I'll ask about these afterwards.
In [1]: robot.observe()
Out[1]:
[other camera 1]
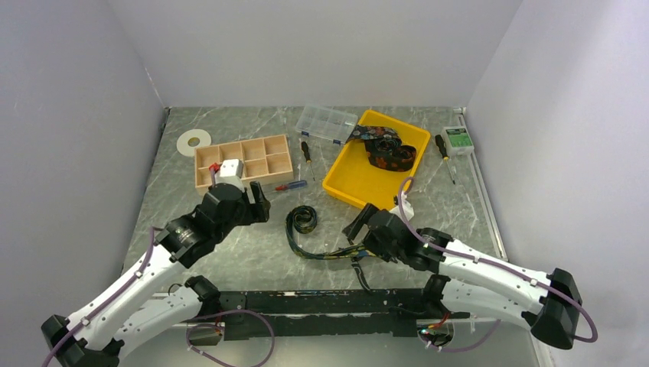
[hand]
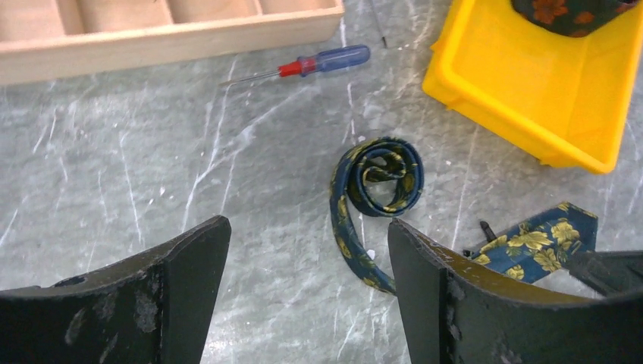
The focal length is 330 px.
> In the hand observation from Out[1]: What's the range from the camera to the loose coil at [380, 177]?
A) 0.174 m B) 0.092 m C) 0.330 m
C) 0.330 m
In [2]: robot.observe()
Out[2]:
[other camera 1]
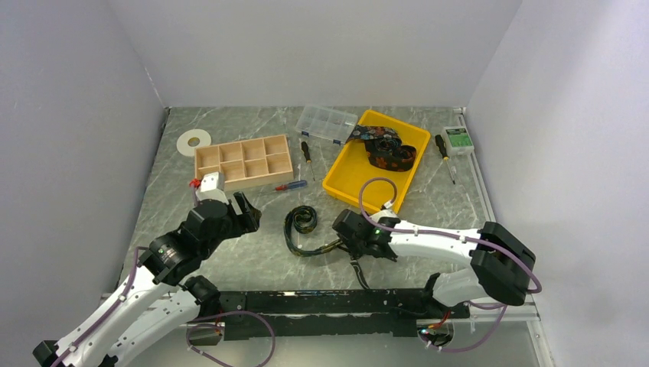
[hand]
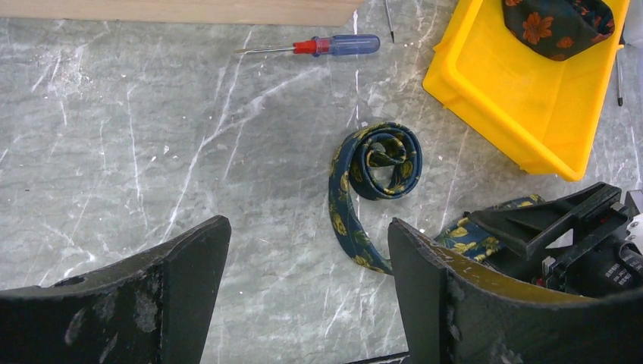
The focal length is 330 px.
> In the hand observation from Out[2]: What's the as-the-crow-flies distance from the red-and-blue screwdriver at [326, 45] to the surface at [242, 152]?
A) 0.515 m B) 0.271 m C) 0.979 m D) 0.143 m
D) 0.143 m
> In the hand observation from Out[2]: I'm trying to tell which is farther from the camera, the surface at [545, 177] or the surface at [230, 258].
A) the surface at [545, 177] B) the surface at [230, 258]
A) the surface at [545, 177]
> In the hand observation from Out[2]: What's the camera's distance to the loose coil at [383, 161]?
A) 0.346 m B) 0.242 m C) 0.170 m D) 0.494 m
A) 0.346 m
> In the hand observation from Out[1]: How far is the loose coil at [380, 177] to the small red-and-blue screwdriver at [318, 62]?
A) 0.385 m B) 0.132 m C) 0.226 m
B) 0.132 m
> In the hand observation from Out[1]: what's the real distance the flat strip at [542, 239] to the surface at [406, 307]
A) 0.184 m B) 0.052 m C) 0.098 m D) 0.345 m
D) 0.345 m
